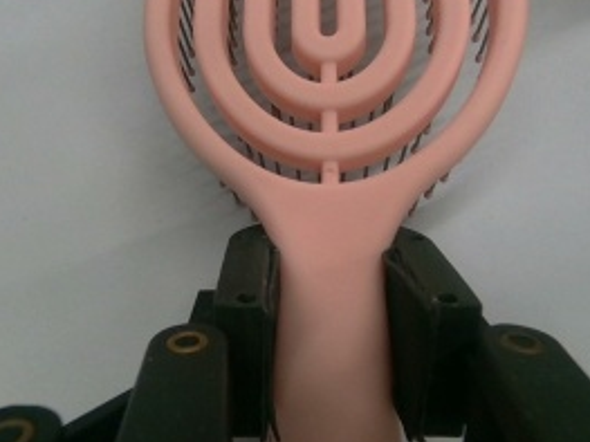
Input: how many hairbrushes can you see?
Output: there's just one hairbrush.
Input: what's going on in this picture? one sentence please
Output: a black robot gripper is closed around the handle of a pink hairbrush with dark bristles, over a plain pale surface.
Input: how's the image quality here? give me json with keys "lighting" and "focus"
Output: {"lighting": "dim and soft", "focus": "slightly soft but clear enough to make things out"}
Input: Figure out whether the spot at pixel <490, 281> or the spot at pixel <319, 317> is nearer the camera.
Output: The spot at pixel <319, 317>
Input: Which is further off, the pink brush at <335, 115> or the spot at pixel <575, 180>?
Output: The spot at pixel <575, 180>
